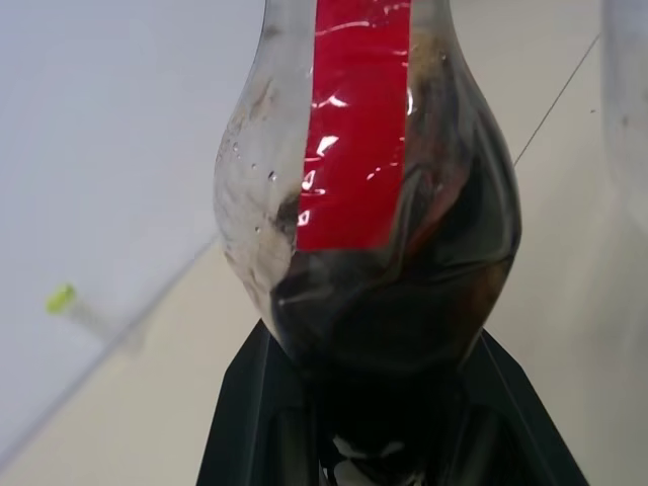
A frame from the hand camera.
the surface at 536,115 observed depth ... 37 cm
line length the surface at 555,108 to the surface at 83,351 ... 58 cm
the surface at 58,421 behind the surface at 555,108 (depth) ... 14 cm
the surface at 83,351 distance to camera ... 49 cm
